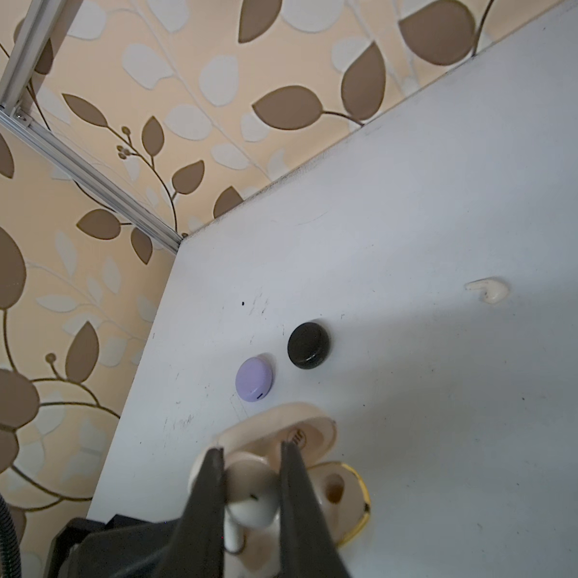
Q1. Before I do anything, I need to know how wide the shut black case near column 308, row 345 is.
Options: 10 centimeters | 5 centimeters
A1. 5 centimeters

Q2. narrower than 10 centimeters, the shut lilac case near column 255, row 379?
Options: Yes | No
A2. Yes

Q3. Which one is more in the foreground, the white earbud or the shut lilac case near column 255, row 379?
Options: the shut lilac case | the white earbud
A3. the white earbud

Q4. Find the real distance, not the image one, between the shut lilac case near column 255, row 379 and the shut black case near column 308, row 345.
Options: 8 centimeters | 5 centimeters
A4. 8 centimeters

